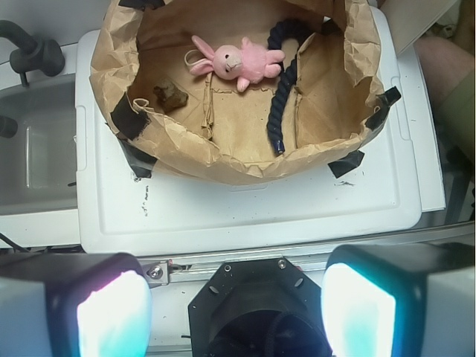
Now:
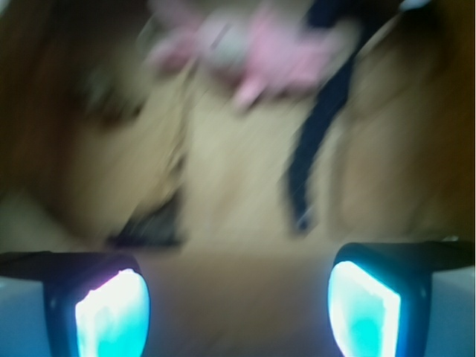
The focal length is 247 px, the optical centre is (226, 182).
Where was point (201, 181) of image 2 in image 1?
[224, 132]
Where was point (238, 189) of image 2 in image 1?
[244, 134]
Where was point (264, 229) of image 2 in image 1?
[260, 154]
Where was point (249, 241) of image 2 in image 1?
[253, 161]
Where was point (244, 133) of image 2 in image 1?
[244, 105]
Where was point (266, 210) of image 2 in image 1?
[260, 144]
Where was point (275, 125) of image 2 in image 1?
[260, 100]
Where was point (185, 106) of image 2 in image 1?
[211, 94]
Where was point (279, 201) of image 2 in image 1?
[266, 139]
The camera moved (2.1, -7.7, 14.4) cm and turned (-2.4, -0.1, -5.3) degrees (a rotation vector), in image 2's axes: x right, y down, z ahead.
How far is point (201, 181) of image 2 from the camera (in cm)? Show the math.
Same point in image 1: (224, 132)
Lens distortion: small
With the camera's turn undone = (224, 132) rotated by (2.4, 0.1, 5.3) degrees = (230, 121)
Shift in y = 121 - 181 = -60 px
Pixels from centre = 121 - 182 = -61 px
Depth = (focal length * move down - pixels from centre * move ahead) / shift = (247 * (-7.7) - (-61) * 14.4) / (-60) = (-1901.9 - (-878.4)) / (-60) = -1023.5 / (-60) = 17.1 cm
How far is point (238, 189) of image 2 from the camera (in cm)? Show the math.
Same point in image 1: (244, 134)
Lens distortion: small
With the camera's turn undone = (244, 134) rotated by (2.4, 0.1, 5.3) degrees = (249, 125)
Shift in y = 125 - 189 = -64 px
Pixels from centre = 125 - 182 = -57 px
Depth = (focal length * move down - pixels from centre * move ahead) / shift = (247 * (-7.7) - (-57) * 14.4) / (-64) = (-1901.9 - (-820.8)) / (-64) = -1081.1 / (-64) = 16.9 cm
